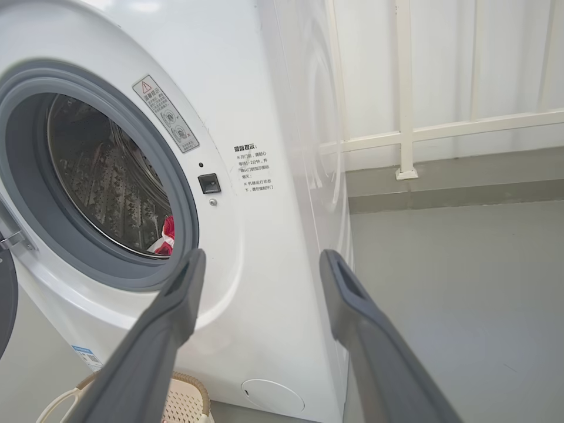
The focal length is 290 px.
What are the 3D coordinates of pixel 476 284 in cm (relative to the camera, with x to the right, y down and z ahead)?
(40.5, 15.3, 63.4)

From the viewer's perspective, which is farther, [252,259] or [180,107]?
[252,259]

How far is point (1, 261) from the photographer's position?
0.384 meters

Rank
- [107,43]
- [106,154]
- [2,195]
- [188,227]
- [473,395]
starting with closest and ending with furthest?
[107,43] → [188,227] → [2,195] → [473,395] → [106,154]

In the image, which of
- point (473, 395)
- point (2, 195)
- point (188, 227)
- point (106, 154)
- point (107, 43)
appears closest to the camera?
point (107, 43)

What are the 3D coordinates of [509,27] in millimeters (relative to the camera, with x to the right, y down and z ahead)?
(558, -453, 728)

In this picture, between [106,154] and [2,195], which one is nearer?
[2,195]

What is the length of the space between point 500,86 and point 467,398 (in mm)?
768

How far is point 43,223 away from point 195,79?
36.5 cm

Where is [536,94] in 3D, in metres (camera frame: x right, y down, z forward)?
(0.674, -0.309, 0.797)

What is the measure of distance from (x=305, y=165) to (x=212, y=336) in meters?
0.268

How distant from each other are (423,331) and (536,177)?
22.53 inches

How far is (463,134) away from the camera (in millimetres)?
869

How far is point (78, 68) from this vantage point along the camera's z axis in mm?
254

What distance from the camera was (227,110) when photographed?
0.222 metres

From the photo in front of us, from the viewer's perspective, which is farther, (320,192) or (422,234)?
(422,234)

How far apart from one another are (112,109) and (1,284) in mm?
353

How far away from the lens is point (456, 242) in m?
0.751

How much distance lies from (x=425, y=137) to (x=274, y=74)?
2.651 ft

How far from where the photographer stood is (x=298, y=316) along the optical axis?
1.052ft

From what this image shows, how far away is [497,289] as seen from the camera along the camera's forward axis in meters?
0.612

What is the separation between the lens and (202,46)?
20.3 centimetres

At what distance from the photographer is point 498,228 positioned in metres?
0.759
